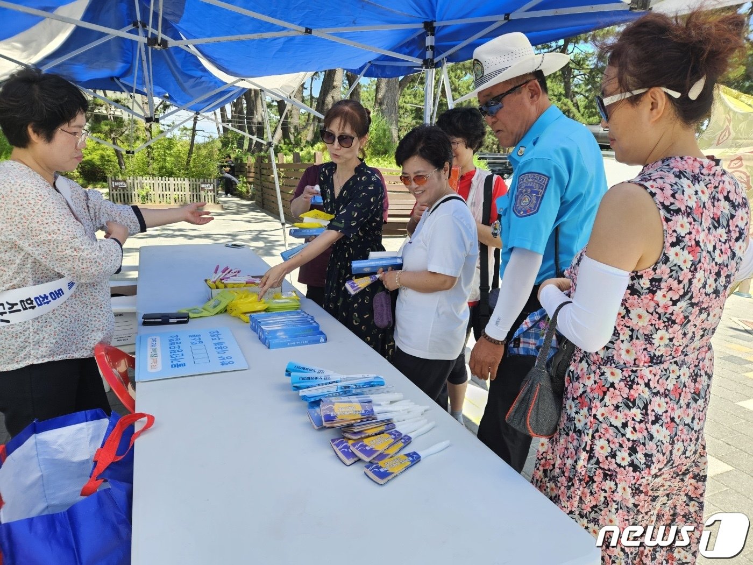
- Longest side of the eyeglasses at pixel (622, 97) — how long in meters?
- ~0.18 m.
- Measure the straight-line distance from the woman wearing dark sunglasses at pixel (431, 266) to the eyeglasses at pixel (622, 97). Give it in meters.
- ~0.81 m.
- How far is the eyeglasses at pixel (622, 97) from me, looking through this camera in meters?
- ~1.32 m.
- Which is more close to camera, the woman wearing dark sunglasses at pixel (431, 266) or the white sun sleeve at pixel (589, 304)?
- The white sun sleeve.
